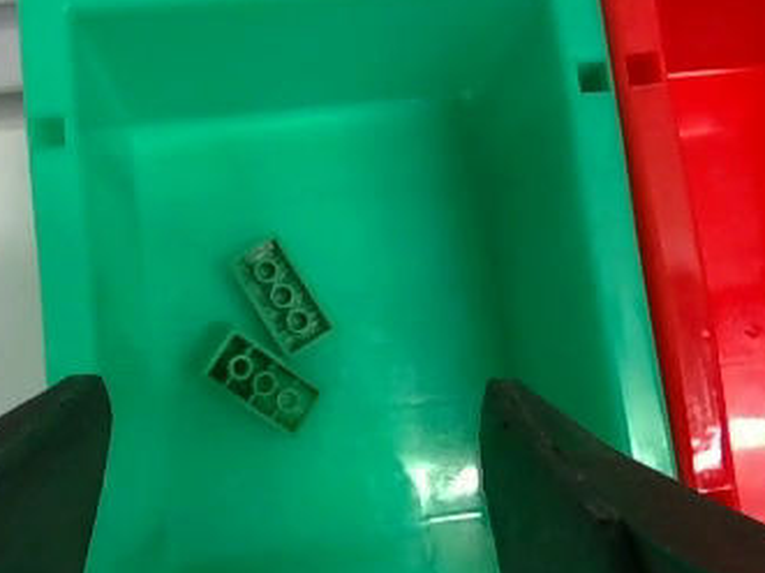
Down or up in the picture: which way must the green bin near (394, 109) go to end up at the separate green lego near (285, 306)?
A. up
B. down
B. down
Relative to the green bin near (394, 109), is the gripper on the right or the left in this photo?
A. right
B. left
B. left
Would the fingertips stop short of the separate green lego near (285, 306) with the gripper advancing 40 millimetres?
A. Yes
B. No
A. Yes
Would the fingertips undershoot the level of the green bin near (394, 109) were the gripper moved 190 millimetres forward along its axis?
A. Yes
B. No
B. No
